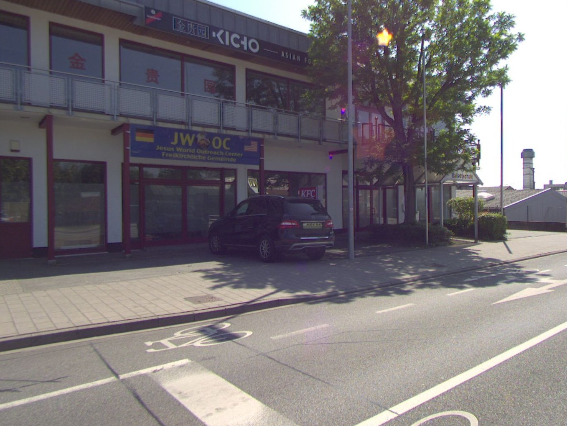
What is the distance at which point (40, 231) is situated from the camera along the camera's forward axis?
42.3 feet

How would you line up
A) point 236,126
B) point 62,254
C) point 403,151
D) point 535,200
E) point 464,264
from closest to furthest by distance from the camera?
point 464,264
point 62,254
point 236,126
point 403,151
point 535,200

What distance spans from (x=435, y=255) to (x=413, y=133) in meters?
7.61

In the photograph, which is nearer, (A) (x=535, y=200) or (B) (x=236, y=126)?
(B) (x=236, y=126)

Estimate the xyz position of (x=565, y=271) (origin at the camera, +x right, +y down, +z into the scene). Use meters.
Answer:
(6.82, 1.37, 9.57)

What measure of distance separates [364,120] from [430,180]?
5.84 meters

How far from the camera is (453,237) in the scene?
18.0 meters

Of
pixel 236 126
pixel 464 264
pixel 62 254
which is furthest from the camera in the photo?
pixel 236 126

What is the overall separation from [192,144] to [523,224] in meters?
22.0

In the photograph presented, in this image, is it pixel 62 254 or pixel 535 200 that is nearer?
pixel 62 254

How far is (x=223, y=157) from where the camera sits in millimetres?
14468

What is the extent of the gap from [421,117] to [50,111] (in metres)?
12.9

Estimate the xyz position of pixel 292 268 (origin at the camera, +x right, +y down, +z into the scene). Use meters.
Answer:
(0.22, 1.28, 10.06)

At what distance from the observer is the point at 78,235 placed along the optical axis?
1356 centimetres

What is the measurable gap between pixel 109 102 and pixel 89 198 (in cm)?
304

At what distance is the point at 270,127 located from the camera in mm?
15468

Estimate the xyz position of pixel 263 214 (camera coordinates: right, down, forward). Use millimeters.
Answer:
(-512, 39, 11286)

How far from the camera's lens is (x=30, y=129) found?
1268 cm

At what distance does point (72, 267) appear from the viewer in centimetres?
1104

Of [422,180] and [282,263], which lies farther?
[422,180]

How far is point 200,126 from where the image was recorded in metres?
13.9

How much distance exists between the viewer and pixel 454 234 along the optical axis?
51.9 feet

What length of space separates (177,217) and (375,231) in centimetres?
817
